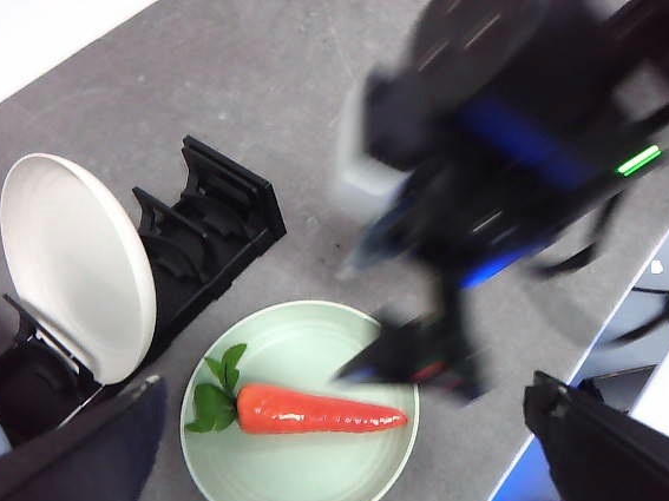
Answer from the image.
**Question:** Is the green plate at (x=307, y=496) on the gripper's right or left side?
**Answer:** left

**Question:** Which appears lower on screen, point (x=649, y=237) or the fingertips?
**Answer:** the fingertips

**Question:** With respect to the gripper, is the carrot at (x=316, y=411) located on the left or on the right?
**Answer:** left

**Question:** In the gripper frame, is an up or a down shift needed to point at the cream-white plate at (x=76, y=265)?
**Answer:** down

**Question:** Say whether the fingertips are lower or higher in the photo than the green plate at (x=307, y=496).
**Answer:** higher

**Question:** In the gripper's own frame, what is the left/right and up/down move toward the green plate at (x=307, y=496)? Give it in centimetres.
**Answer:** left by 3.4 / down by 23.8

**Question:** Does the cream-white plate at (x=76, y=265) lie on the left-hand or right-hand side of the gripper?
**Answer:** left

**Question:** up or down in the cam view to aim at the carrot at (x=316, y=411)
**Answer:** down

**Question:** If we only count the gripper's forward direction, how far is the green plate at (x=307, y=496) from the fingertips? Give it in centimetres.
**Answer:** 22.7

